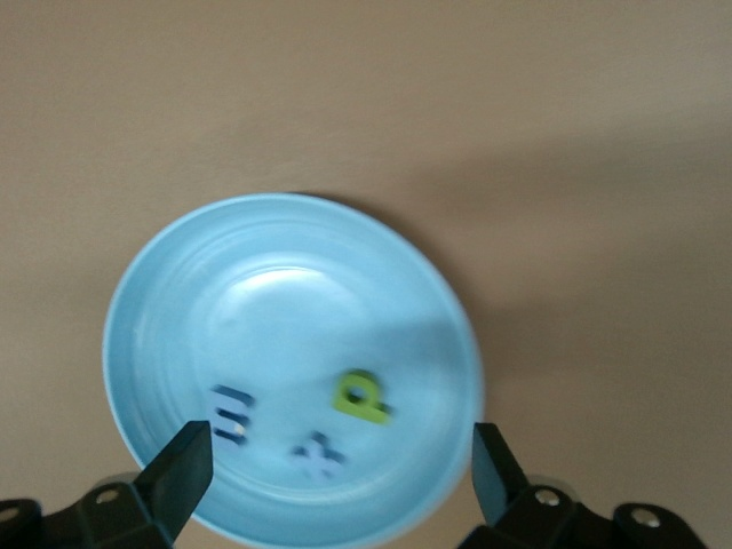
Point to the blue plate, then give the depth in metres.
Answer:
(286, 296), 0.237 metres

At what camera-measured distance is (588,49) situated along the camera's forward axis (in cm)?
20.1

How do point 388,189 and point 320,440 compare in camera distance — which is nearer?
point 388,189

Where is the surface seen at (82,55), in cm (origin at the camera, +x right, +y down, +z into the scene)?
(-15.1, -11.8, 23.1)

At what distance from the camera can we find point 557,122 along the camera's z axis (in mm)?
209

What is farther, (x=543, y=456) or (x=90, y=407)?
(x=90, y=407)

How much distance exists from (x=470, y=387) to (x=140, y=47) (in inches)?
9.45

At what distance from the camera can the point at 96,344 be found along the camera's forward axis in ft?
0.87

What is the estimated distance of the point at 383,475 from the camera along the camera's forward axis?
24.3 centimetres

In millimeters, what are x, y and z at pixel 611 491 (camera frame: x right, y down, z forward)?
(133, 116, 241)

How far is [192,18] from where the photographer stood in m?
0.22

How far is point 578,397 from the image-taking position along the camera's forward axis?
23.3 cm

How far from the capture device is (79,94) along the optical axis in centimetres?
23.5

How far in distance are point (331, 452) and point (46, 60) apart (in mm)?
262

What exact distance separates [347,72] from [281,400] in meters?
0.18

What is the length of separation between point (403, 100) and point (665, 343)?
0.588ft

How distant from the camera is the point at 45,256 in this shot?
0.26 meters

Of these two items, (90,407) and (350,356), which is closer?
(350,356)
